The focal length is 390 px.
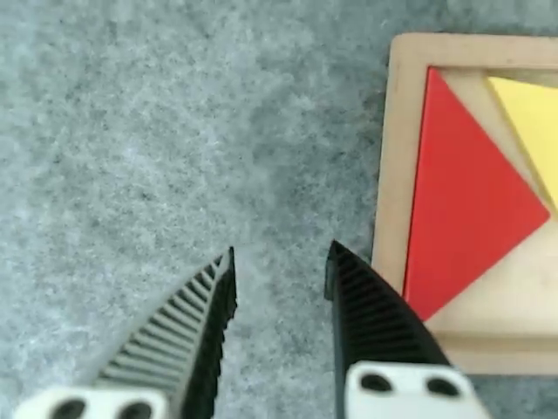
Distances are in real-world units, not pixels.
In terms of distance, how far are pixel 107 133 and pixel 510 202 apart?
141 mm

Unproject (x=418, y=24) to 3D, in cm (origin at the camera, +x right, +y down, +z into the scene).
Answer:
(4.7, -6.1, 13.1)

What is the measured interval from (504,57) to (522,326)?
10.1 cm

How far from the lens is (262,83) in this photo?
133 mm

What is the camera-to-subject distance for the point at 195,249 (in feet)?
0.478

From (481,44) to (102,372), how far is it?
142 mm

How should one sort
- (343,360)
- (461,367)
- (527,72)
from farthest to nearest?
1. (461,367)
2. (527,72)
3. (343,360)

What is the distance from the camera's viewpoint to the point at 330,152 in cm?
13.9

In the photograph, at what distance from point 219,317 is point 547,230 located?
124 mm

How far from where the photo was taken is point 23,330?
0.152m

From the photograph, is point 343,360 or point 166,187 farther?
point 166,187

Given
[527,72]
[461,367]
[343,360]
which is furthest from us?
[461,367]

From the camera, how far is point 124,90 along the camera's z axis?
0.437 feet

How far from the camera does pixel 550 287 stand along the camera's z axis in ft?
0.498

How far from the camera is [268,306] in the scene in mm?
151

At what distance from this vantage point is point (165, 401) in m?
0.071

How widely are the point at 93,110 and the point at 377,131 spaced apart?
98mm

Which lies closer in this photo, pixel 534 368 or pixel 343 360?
pixel 343 360

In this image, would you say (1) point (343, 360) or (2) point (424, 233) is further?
(2) point (424, 233)

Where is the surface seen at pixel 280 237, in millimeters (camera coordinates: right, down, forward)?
(1, 10, 145)

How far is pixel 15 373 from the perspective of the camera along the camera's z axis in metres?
0.156

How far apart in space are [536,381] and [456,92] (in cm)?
12.2

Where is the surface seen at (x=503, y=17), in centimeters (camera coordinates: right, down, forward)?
(7.5, -6.4, 13.1)
